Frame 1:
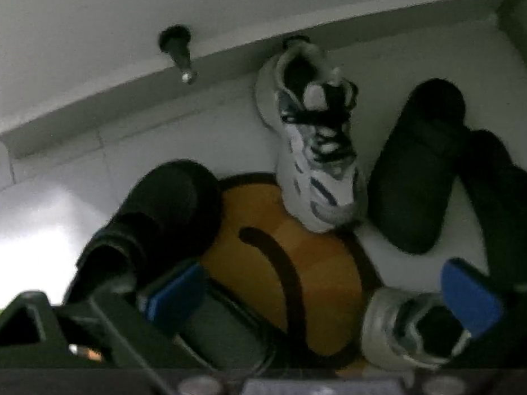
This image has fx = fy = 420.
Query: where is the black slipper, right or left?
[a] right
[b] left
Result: [a]
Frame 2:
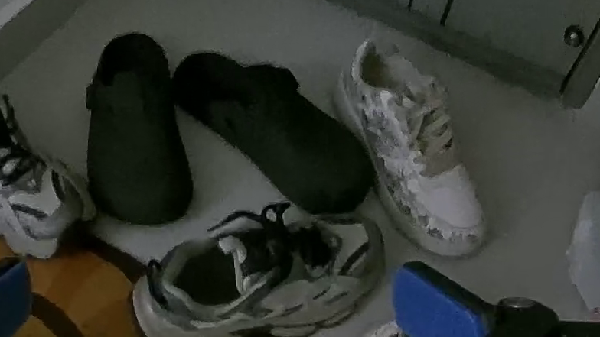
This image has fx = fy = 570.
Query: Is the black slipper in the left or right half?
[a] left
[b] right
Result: [a]
